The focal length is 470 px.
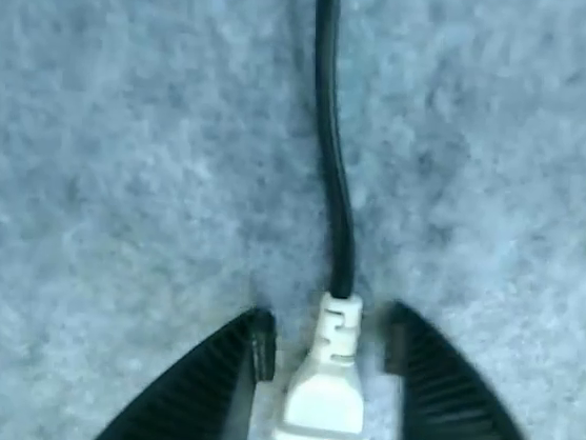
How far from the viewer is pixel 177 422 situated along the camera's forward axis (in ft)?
0.278

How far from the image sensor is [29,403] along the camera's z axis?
13.0cm

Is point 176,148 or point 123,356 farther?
point 123,356

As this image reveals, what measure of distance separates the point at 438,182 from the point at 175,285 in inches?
2.61

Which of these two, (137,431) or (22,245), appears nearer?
(137,431)

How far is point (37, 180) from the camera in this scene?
0.106 metres

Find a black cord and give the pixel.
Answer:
(334, 181)

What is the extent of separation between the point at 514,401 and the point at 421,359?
0.051 meters

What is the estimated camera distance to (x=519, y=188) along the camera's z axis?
0.344 ft

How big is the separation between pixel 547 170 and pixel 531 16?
1.29 inches

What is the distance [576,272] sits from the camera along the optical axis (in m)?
0.114

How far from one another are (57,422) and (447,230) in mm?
116

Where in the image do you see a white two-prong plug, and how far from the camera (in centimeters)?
[322,393], 10.7 centimeters

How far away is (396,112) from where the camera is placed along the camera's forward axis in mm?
98

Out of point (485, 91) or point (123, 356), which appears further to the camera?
point (123, 356)

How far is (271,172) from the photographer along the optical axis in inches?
4.09

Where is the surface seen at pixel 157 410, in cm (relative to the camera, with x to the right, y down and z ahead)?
(-2.4, 3.4, 8.7)

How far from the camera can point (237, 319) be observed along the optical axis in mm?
116

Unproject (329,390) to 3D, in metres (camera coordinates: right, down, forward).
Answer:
(0.008, 0.038, 0.107)
